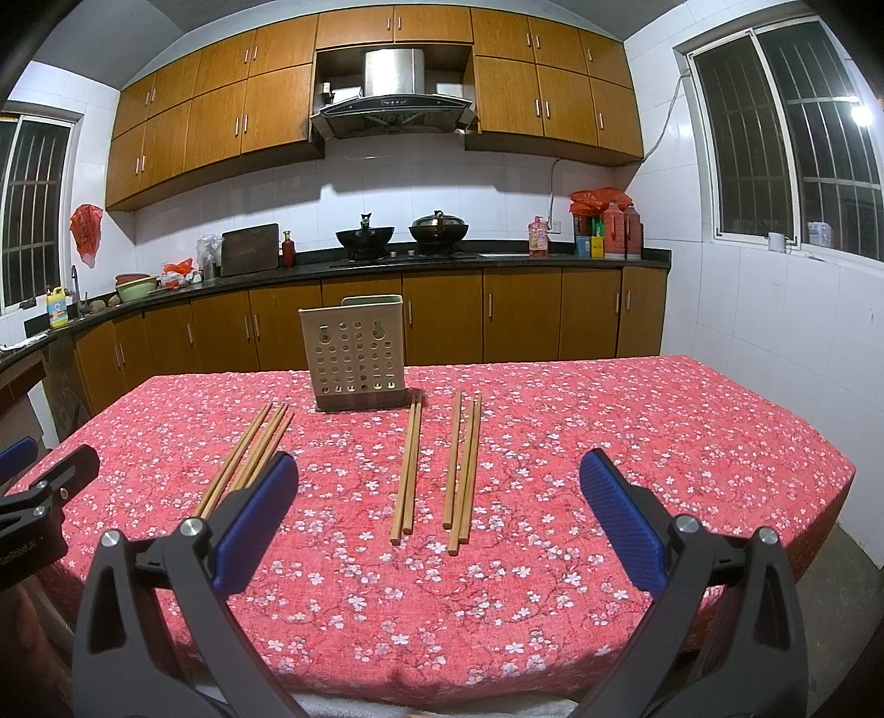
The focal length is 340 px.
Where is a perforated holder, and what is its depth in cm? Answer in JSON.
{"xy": [354, 340], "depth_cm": 42.1}
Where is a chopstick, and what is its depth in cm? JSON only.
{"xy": [456, 417], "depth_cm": 42.1}
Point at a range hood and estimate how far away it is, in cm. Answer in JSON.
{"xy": [394, 103], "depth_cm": 134.6}
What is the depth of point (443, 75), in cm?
165.8
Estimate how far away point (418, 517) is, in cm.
26.2
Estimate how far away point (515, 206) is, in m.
2.00
